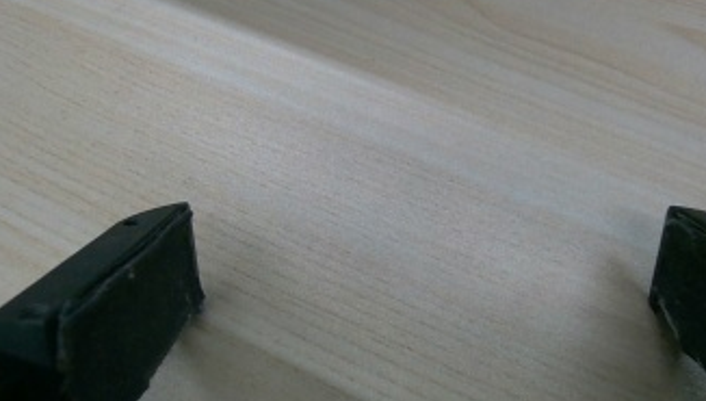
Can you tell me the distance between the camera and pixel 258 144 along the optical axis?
0.384 ft

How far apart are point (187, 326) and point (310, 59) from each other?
7.4 centimetres

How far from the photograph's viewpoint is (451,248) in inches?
4.03

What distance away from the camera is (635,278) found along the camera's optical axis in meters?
0.097

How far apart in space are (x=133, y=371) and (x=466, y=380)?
58 mm

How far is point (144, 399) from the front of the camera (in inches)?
3.66

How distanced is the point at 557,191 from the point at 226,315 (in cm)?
7.8

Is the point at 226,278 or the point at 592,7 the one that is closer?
the point at 226,278

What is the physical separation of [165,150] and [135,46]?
3.7 cm

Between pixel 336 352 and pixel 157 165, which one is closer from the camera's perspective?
pixel 336 352

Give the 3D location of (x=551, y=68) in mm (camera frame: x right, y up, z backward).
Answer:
(53, 35, -122)

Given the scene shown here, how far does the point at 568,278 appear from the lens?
9.8 cm

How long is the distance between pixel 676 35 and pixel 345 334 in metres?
0.121

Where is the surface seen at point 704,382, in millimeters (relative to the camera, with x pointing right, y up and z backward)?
(69, -36, -87)

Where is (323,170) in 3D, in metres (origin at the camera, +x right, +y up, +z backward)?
(-0.007, 0.007, -0.113)

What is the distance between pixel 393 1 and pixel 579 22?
0.054 metres

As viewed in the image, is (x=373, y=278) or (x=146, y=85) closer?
(x=373, y=278)

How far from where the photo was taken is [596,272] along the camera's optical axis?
0.098m

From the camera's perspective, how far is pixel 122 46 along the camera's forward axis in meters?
0.133

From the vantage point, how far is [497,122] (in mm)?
116

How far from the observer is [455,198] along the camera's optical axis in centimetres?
10.8
